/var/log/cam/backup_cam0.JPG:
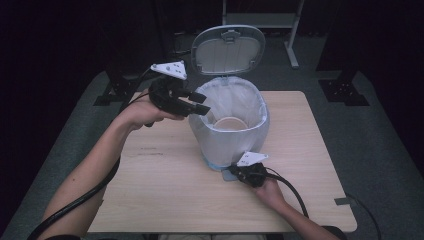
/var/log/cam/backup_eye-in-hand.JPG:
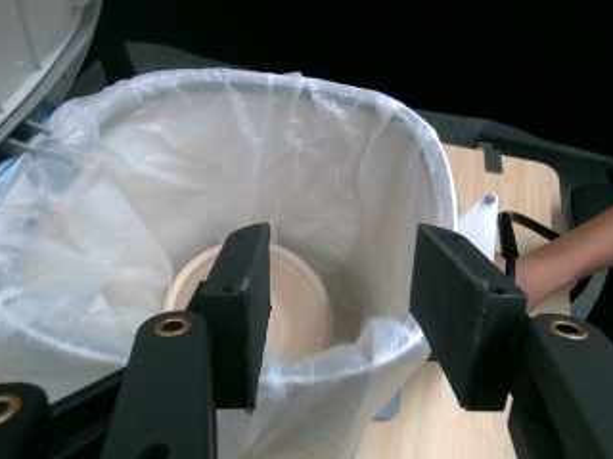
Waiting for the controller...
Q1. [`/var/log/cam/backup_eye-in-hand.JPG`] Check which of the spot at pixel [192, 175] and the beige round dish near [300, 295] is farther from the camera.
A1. The beige round dish near [300, 295] lies farther out.

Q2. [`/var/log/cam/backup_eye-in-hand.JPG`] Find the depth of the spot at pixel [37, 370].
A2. Depth: 15.5cm.

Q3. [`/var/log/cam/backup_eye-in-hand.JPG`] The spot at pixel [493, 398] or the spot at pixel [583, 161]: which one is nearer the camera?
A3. The spot at pixel [493, 398], I think.

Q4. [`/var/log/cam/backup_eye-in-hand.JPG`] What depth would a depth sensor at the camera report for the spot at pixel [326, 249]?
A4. 36.3cm from the camera.

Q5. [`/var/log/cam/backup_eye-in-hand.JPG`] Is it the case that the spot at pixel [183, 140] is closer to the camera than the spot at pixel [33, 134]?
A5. No

